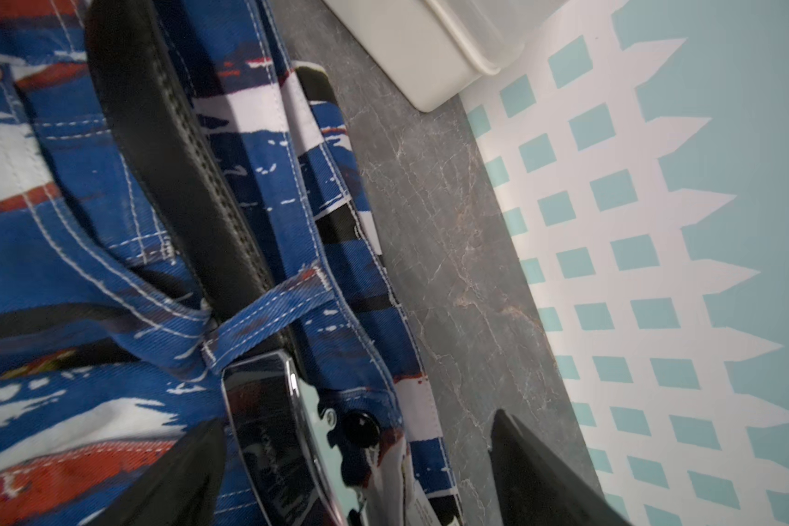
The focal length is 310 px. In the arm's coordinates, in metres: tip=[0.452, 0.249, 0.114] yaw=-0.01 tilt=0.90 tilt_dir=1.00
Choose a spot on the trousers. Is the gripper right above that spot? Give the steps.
Trousers: at (9, 239)
Where the gripper would land: (255, 410)
Offset right in the image ≈ -0.100 m
Offset up in the image ≈ 0.059 m
Image right, in the arm's axes = (cos(yaw), sin(yaw)) = (cos(-0.01), sin(-0.01)) = (1.000, -0.010)
Image up, in the arm's axes = (-sin(yaw), cos(yaw)) = (0.010, 1.000)
Move = offset right * image right + offset up * image up = -0.100 * (1.000, -0.010) + 0.059 * (0.010, 1.000) = (-0.099, 0.060) m
New position = tip + move = (0.452, 0.249) + (-0.099, 0.060) = (0.353, 0.309) m
Length of the move = sqrt((-0.099)^2 + 0.060^2) = 0.116 m
Lined up (within 0.02 m)? 0.116 >= 0.02, so no
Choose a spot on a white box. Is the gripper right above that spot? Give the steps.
White box: at (432, 48)
Where the gripper would land: (255, 410)
Offset right in the image ≈ 0.103 m
Offset up in the image ≈ 0.253 m
Image right, in the arm's axes = (cos(yaw), sin(yaw)) = (cos(-0.01), sin(-0.01)) = (1.000, -0.010)
Image up, in the arm's axes = (-sin(yaw), cos(yaw)) = (0.010, 1.000)
Move = offset right * image right + offset up * image up = 0.103 * (1.000, -0.010) + 0.253 * (0.010, 1.000) = (0.106, 0.252) m
New position = tip + move = (0.452, 0.249) + (0.106, 0.252) = (0.558, 0.501) m
Length of the move = sqrt(0.106^2 + 0.252^2) = 0.273 m
Lined up (within 0.02 m)? 0.273 >= 0.02, so no
